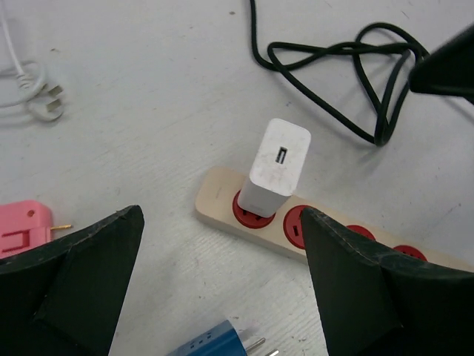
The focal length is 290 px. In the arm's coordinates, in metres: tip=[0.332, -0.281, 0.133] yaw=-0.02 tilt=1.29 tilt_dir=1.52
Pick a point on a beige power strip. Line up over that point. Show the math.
Beige power strip: pixel (215, 199)
Going straight down, the gripper lands at: (211, 251)
Gap right in the image ≈ 0.001 m
Gap up in the image ≈ 0.037 m
Image right, in the arm's axes = (cos(yaw), sin(yaw)) = (cos(-0.02), sin(-0.02)) = (1.000, -0.020)
Image up, in the arm's axes = (-sin(yaw), cos(yaw)) = (0.020, 1.000)
Move = gap right · image right + gap up · image up = 0.001 · (1.000, -0.020) + 0.037 · (0.020, 1.000) = (0.002, 0.037) m
Target = tip + move = (0.332, -0.281) + (0.002, 0.037) = (0.334, -0.244) m
Distance to move = √(0.002² + 0.037²) = 0.037 m
Lined up already (within 0.02 m)? 0.037 ≥ 0.02, so no
